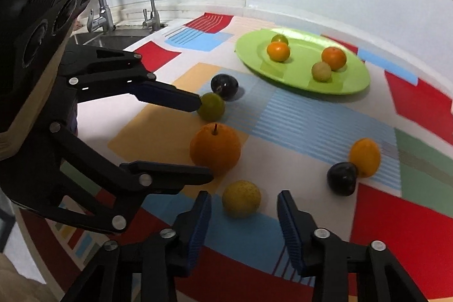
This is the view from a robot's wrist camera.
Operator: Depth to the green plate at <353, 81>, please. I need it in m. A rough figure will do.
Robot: 0.24 m
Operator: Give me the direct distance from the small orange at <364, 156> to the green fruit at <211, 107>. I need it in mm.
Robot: 144 mm
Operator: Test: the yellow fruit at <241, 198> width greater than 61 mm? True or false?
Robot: False
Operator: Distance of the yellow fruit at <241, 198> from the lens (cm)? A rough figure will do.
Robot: 12 cm
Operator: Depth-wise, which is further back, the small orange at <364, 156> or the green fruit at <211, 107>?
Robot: The green fruit
